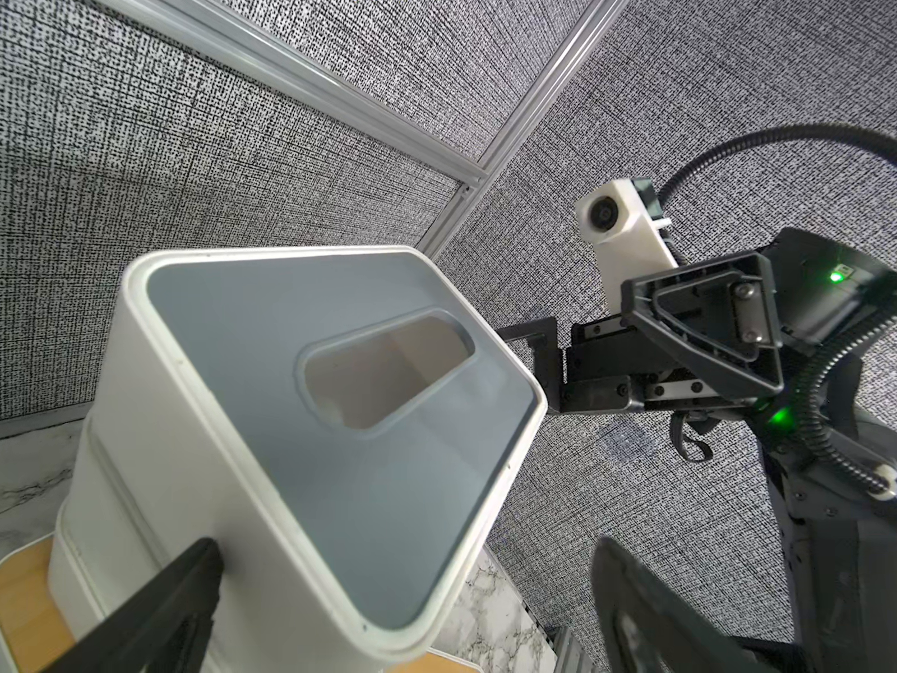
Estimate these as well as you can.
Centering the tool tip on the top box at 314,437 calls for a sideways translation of 2.4 centimetres to the left.
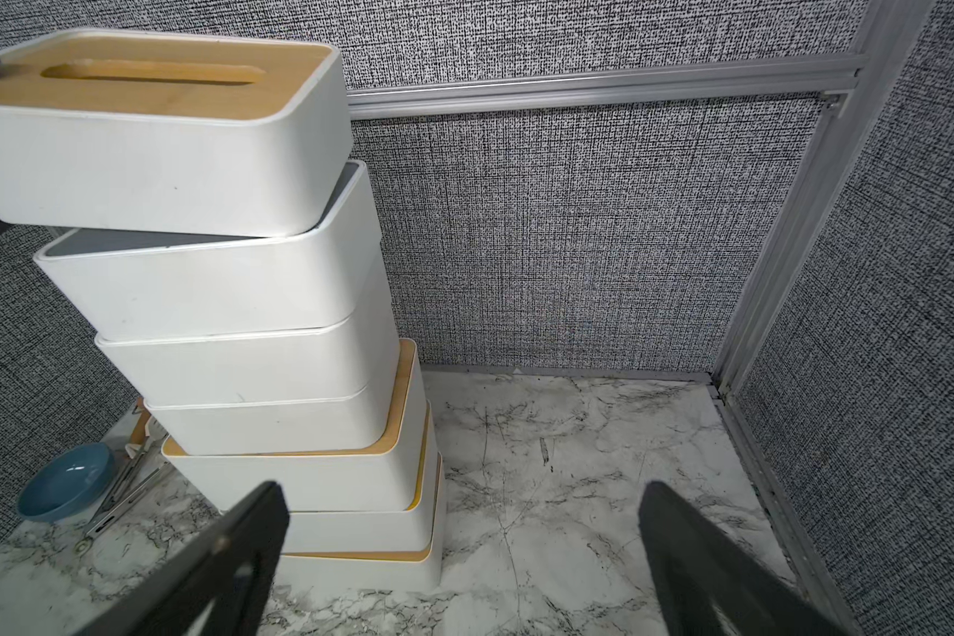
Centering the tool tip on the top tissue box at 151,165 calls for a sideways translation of 15.7 centimetres to the left.
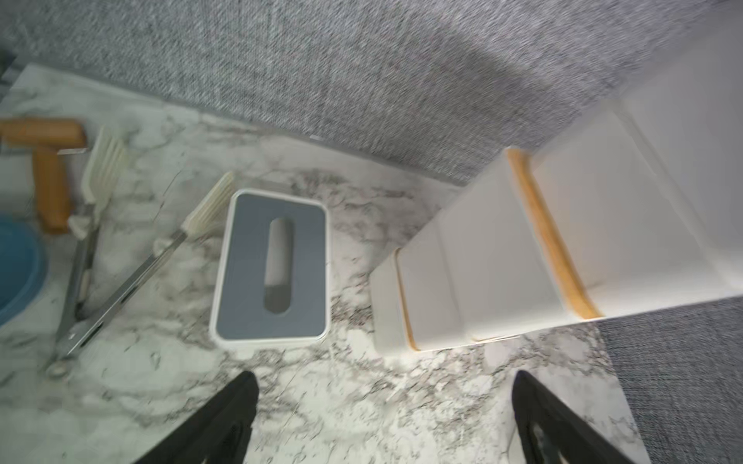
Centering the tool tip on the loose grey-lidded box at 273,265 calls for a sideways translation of 13.0 centimetres to the left.
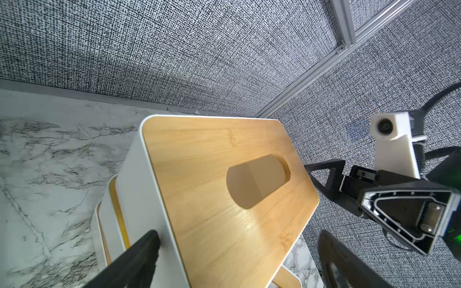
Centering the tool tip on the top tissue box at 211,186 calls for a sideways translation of 1.6 centimetres to the left.
